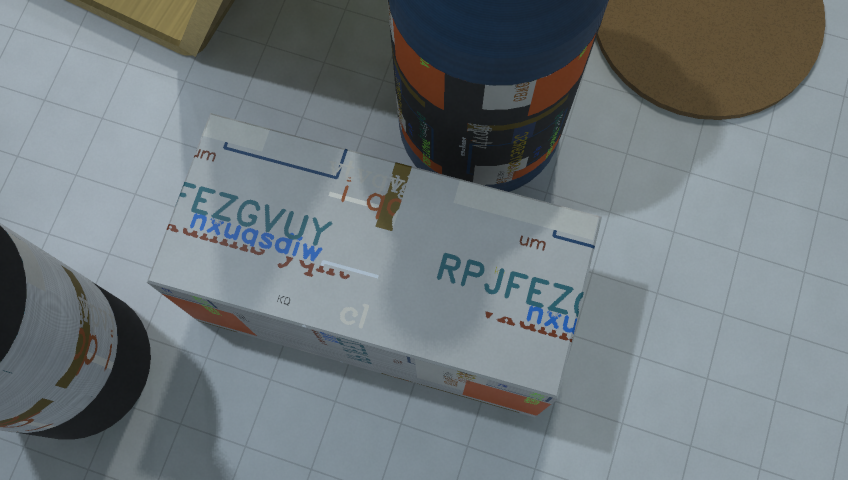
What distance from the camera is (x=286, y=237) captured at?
302mm

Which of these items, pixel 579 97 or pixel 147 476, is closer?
pixel 147 476

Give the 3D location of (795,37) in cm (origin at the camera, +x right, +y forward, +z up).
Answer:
(16.0, 39.3, 8.7)

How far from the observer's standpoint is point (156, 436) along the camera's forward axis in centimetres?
35.3

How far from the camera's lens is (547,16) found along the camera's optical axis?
253 millimetres

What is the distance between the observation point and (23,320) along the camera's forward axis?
0.819 feet

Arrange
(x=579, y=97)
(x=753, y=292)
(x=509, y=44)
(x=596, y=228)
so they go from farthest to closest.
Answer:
(x=579, y=97) > (x=753, y=292) > (x=596, y=228) > (x=509, y=44)

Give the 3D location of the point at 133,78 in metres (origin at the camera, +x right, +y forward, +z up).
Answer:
(-0.126, 0.395, 0.070)

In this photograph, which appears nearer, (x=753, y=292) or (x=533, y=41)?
(x=533, y=41)

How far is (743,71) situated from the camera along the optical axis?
389mm

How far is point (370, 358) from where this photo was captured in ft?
1.06

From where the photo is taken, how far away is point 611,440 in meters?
0.35

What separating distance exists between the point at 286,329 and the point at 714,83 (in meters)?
0.21

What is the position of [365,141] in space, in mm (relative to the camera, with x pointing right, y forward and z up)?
(-25, 386, 42)

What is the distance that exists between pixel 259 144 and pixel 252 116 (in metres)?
0.08

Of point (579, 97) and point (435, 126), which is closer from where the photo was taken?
point (435, 126)

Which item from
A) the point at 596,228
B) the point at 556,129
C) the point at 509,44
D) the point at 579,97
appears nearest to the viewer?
the point at 509,44

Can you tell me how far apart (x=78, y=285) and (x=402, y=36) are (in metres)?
0.13

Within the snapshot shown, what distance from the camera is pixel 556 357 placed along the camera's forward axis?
11.42 inches

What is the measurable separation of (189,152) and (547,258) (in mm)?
170

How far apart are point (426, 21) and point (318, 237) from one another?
3.25 inches

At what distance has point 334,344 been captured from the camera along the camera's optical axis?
31.4cm

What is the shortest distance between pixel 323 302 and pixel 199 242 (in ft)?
0.15
